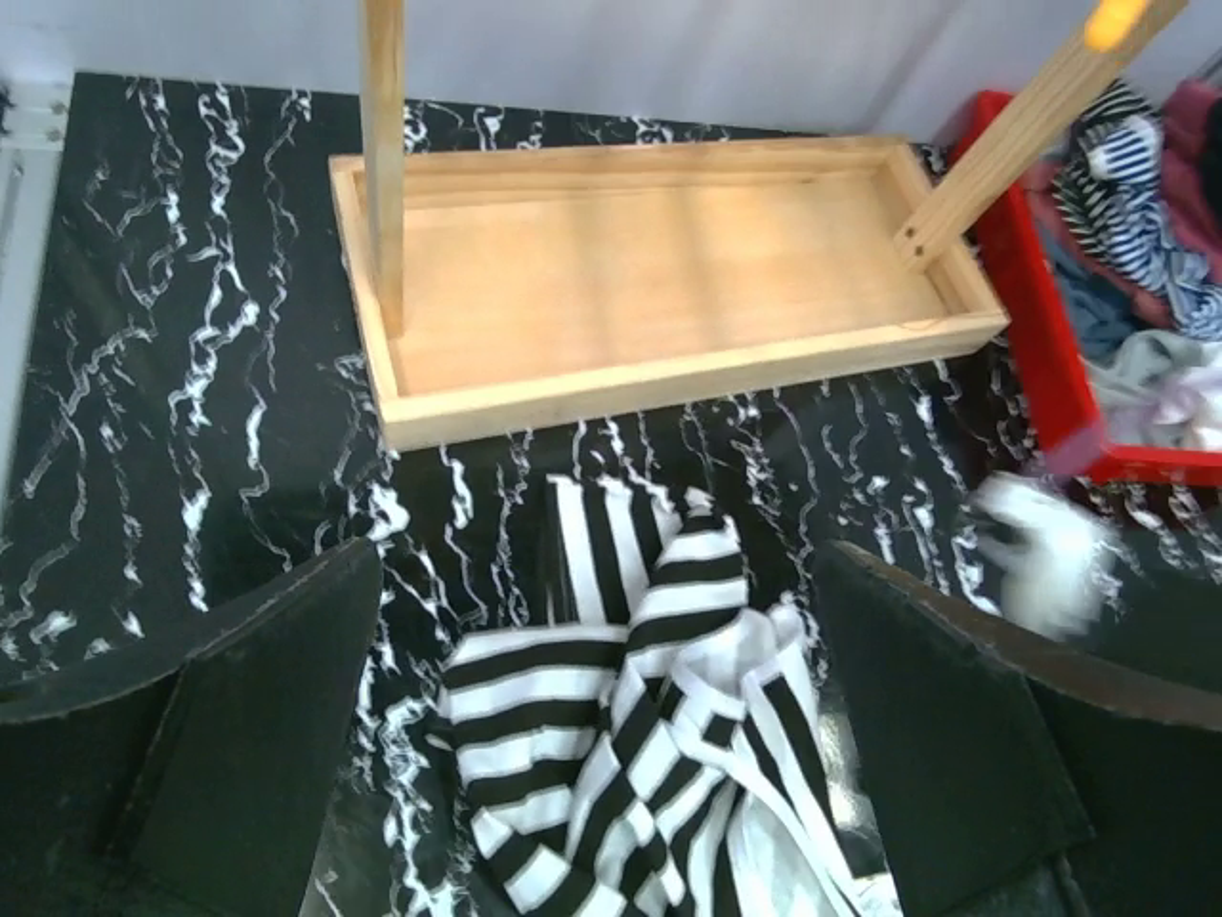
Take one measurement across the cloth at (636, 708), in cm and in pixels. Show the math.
Actual size ≈ 23.9 cm
Opposite edges: (450, 744), (810, 676)
Size in the image = sqrt((810 - 450)^2 + (744 - 676)^2) = 366 px
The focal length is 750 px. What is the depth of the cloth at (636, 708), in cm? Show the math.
Distance from the camera = focal length * actual size / size in the image = 750 * 23.9 / 366 = 49.0 cm
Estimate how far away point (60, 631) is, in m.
0.452
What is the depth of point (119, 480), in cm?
49.6
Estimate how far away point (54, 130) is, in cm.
60.0
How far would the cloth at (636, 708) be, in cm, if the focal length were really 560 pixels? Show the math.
Distance from the camera = focal length * actual size / size in the image = 560 * 23.9 / 366 = 36.6 cm
